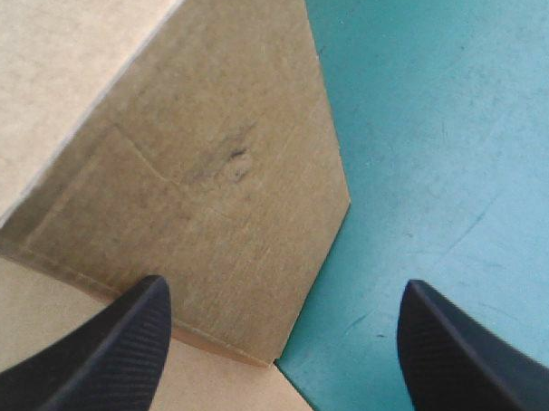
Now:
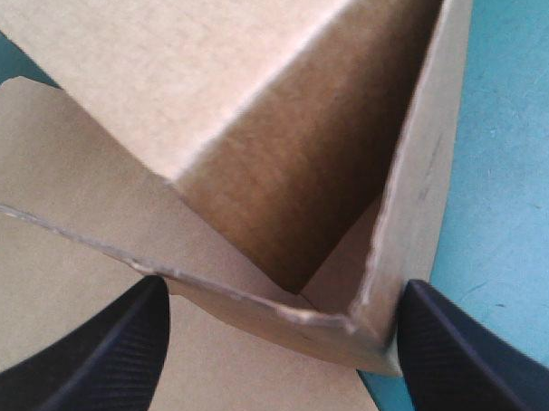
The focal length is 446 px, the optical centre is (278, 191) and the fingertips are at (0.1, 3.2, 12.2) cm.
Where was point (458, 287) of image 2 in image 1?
[343, 319]
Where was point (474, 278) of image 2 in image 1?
[356, 310]
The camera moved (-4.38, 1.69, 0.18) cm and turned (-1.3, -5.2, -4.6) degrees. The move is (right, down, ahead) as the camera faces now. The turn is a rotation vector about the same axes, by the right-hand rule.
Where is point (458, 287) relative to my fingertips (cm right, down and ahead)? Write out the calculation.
Match in image 1: (343, 319)
Lens distortion: small
With the camera's turn undone = (343, 319) rotated by (1.3, 5.2, 4.6) degrees = (374, 317)
Parallax in x = 374 − 458 = -84 px
Pixels from centre = 374 − 278 = 96 px
Depth = (focal length × move right − pixels from centre × move ahead) / parallax = (446 × (-4.38) − 96 × 0.18) / (-84) = (-1953.48 − 17.28) / (-84) = -1970.76 / (-84) = 23.5 cm
Right of the camera = (x − centre x) × depth / focal length = (458 − 278) × 23.5 / 446 = 9.5 cm
Down from the camera = (y − centre y) × depth / focal length = (287 − 191) × 23.5 / 446 = 5.1 cm
Offset = (right, down, depth) − fingertips = (9.5, 5.1, 23.5) − (0.1, 3.2, 12.2) = (9.4, 1.9, 11.3) cm
If I closed now, would that point be between the fingertips? no
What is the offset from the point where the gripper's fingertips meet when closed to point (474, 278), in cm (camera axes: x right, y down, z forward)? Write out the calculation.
Match in image 1: (356, 310)
Lens distortion: small
With the camera's turn undone = (356, 310) rotated by (1.3, 5.2, 4.6) degrees = (388, 309)
Parallax in x = 388 − 474 = -86 px
Pixels from centre = 388 − 278 = 110 px
Depth = (focal length × move right − pixels from centre × move ahead) / parallax = (446 × (-4.38) − 110 × 0.18) / (-86) = (-1953.48 − 19.8) / (-86) = -1973.28 / (-86) = 22.9 cm
Right of the camera ≈ 9.9 cm
Down from the camera ≈ 4.4 cm
Offset = (right, down, depth) − fingertips = (9.9, 4.4, 22.9) − (0.1, 3.2, 12.2) = (9.8, 1.2, 10.7) cm
If I closed now, would that point be between the fingertips? no
